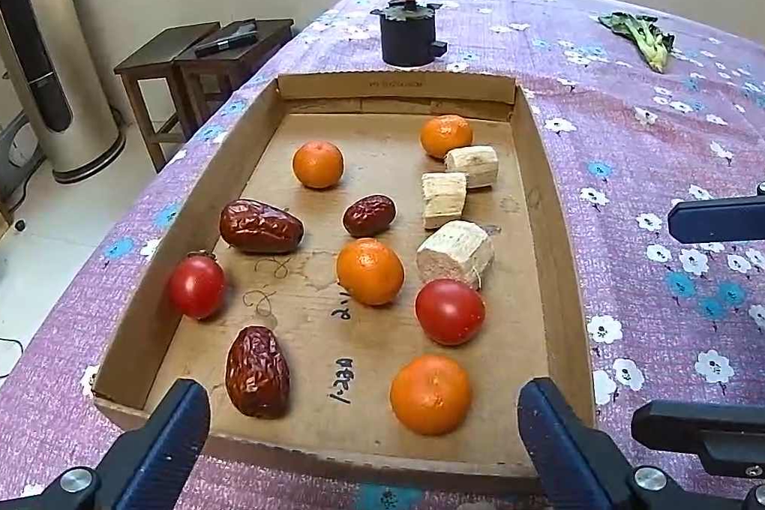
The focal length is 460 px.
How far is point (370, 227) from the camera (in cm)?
26.3
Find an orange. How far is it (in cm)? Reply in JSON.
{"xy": [429, 392], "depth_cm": 17.8}
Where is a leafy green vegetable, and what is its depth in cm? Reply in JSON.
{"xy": [654, 43], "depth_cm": 45.1}
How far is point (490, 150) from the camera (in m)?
0.284
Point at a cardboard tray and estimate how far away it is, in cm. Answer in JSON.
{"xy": [346, 433], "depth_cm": 19.1}
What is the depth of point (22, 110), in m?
1.631
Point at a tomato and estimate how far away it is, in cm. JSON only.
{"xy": [450, 311], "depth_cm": 20.5}
